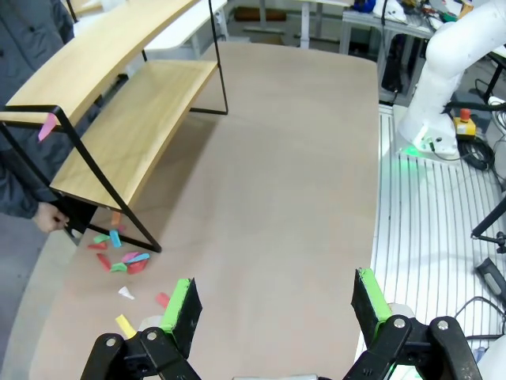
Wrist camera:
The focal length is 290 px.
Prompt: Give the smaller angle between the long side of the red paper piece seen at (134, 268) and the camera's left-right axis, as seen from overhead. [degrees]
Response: 23

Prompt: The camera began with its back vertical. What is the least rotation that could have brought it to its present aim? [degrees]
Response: 56

